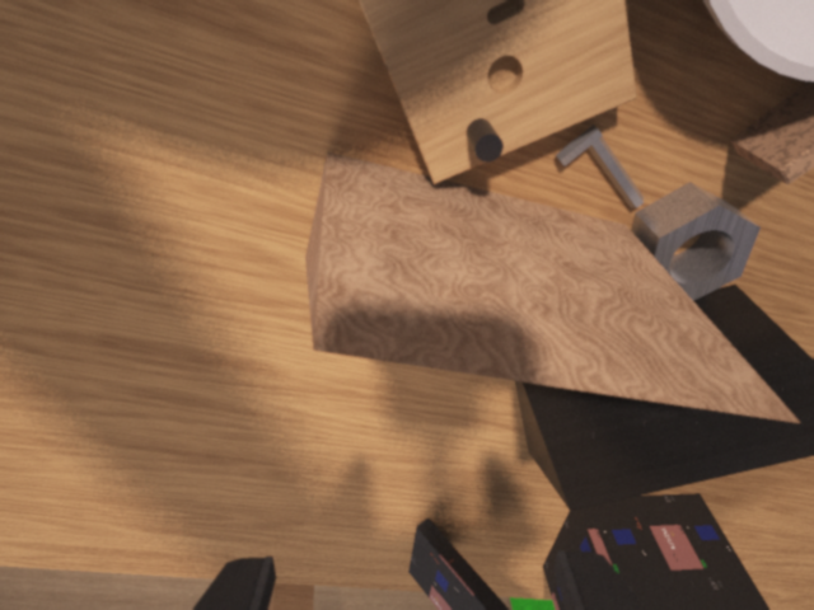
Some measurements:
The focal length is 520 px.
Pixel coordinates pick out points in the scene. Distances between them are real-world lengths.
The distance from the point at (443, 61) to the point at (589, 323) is 8.6 cm.
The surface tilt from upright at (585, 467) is 0 degrees.
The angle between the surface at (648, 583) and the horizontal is 90 degrees.
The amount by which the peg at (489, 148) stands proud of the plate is 1.4 cm.
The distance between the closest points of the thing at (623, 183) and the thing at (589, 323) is 0.8 cm.
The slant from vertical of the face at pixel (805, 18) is 45 degrees.
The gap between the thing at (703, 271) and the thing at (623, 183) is 0.5 cm.
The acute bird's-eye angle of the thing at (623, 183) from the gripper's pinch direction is 49 degrees.
